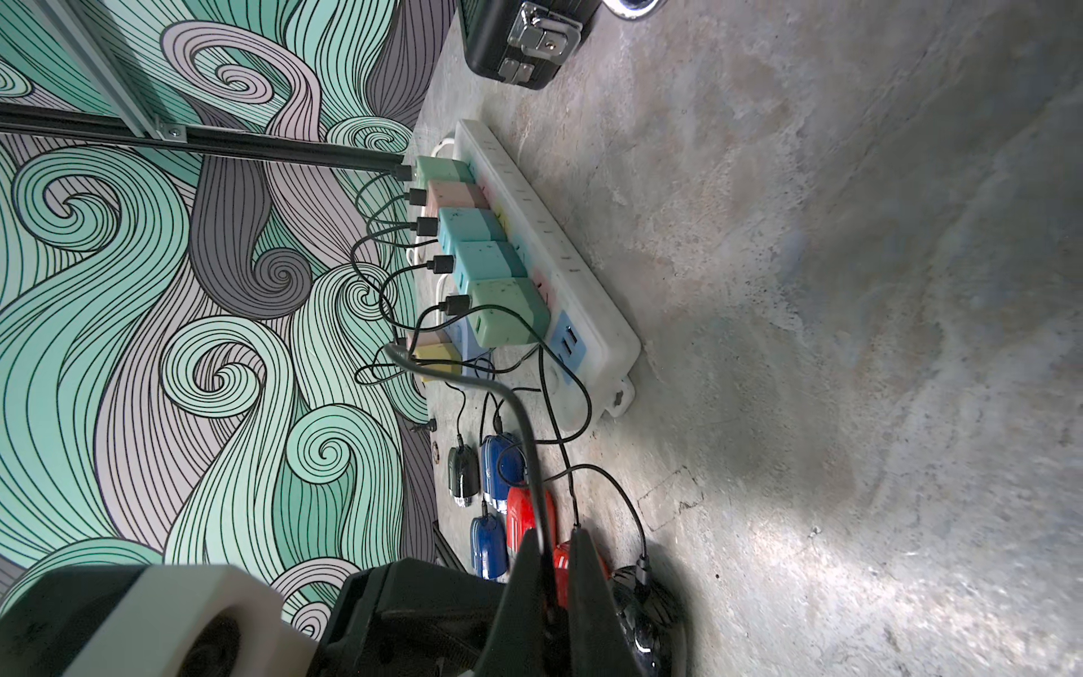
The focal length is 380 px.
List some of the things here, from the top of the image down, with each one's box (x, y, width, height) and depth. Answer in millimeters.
1. black case: [457, 0, 144, 90], 227 mm
2. white power strip: [454, 120, 187, 314], 218 mm
3. green charger cube: [415, 156, 59, 32], 326 mm
4. pink charger cube: [422, 181, 67, 36], 305 mm
5. blue charger cube: [437, 208, 70, 46], 283 mm
6. blue charger cube: [452, 241, 75, 53], 267 mm
7. green charger cube: [468, 278, 82, 70], 232 mm
8. blue charger cube: [444, 317, 51, 62], 430 mm
9. red toy car: [506, 487, 50, 67], 322 mm

